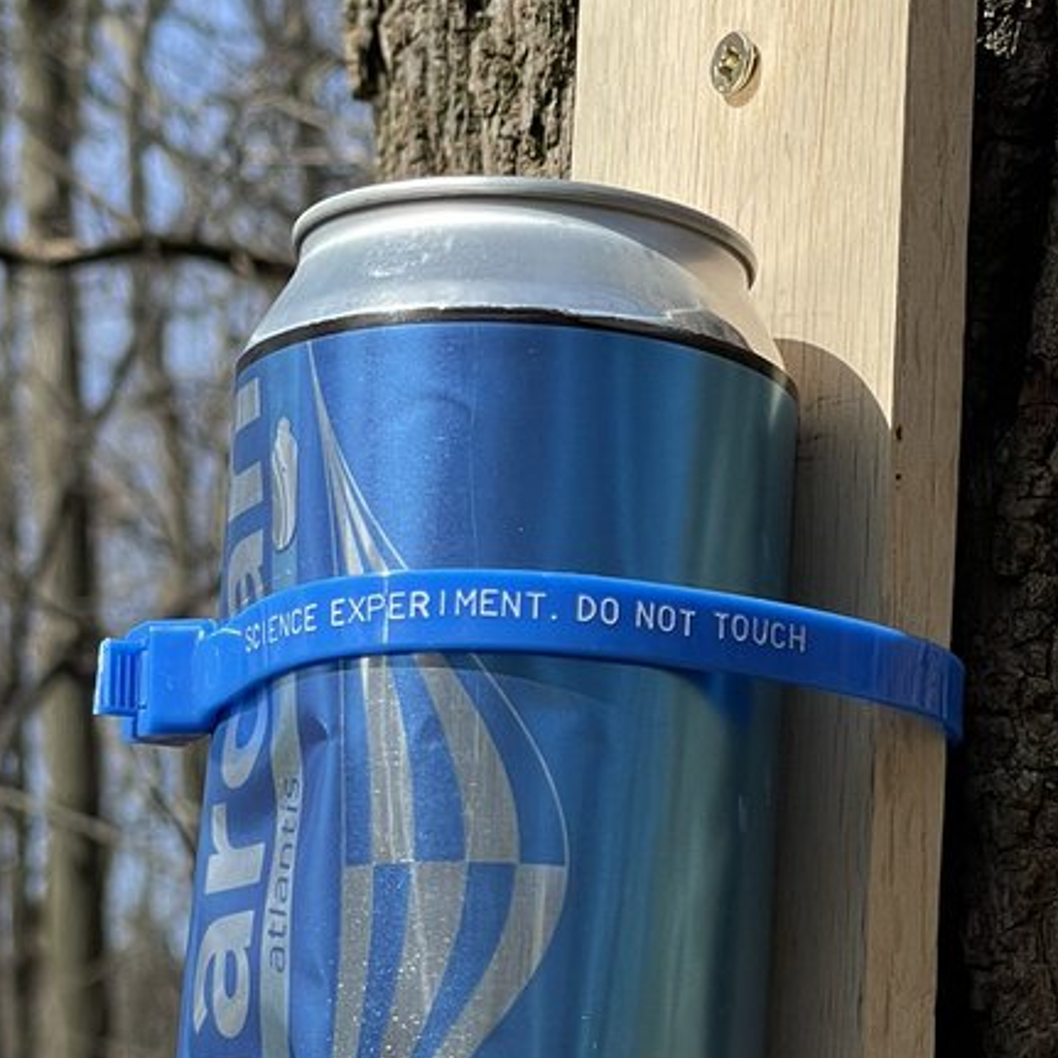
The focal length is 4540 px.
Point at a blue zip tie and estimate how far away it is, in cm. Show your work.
Location: (514, 617)
Edges: (101, 654), (943, 646)
Size in pixels = sqrt((943 - 101)**2 + (654 - 646)**2) = 842 px
True size ~ 9.8 cm
Distance from the camera = focal length * true size / size in pixels = 4540 * 9.8 / 842 = 52.8 cm
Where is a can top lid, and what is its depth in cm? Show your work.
Location: (514, 197)
Edges: (308, 209), (749, 244)
Size in pixels = sqrt((749 - 308)**2 + (244 - 209)**2) = 442 px
True size ~ 5.2 cm
Distance from the camera = focal length * true size / size in pixels = 4540 * 5.2 / 442 = 53.4 cm
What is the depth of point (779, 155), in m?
0.567
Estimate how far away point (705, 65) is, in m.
0.580
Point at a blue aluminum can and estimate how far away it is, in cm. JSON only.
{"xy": [484, 850], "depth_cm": 51.2}
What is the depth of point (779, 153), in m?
0.567
